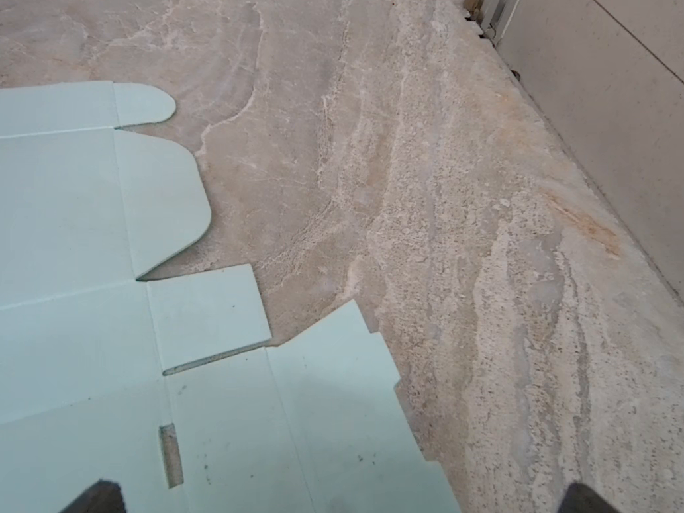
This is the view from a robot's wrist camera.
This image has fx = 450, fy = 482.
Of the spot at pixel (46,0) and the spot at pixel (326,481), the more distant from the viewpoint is the spot at pixel (46,0).
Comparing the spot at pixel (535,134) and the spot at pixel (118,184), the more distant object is the spot at pixel (535,134).
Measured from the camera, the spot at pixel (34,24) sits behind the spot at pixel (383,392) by 0.097 meters.
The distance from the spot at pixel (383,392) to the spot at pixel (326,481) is 0.040 meters.
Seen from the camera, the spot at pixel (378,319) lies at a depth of 0.206 meters.
